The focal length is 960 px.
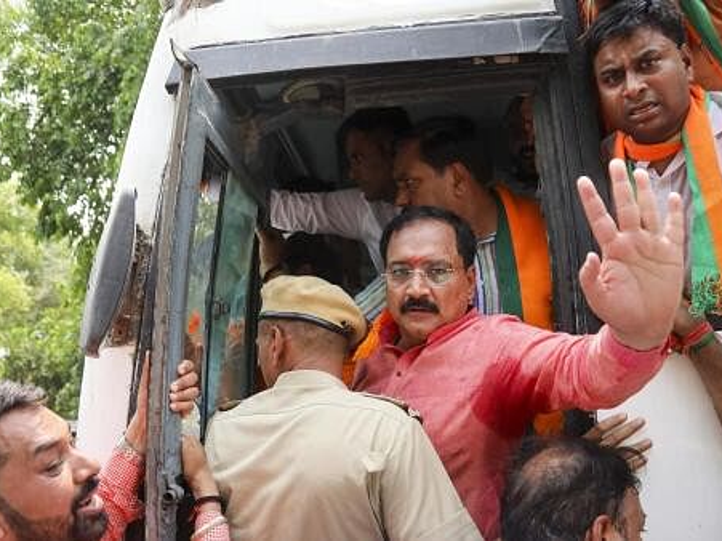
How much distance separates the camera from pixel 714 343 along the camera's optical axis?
1.91 m

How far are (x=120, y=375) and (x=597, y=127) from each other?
1.29 meters

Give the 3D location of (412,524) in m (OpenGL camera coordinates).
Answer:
(0.10, -0.48, -1.80)

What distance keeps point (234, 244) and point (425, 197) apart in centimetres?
58

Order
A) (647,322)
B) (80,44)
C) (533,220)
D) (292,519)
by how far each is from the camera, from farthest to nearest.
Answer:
(80,44), (533,220), (292,519), (647,322)

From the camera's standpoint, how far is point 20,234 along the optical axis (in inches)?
743

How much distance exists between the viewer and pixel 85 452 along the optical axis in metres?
2.37

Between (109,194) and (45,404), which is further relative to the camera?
(109,194)

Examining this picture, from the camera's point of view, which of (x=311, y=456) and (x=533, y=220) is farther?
(x=533, y=220)

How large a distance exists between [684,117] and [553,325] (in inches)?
22.9

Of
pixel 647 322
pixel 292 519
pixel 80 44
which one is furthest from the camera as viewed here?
pixel 80 44

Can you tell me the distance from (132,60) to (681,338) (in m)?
6.02

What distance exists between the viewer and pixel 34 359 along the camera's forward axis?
62.7 feet

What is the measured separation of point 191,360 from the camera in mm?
2059

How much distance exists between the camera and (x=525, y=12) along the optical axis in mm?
2068

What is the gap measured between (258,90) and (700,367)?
3.75 ft

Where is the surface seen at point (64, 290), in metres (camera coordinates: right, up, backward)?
(-4.69, -0.32, -15.18)

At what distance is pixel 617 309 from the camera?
5.01 feet

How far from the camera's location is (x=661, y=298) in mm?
1508

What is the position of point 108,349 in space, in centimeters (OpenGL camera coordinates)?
(-63, -20, -240)

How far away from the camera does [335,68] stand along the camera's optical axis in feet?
6.72

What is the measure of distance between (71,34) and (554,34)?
706cm

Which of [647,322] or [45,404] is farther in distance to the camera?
[45,404]
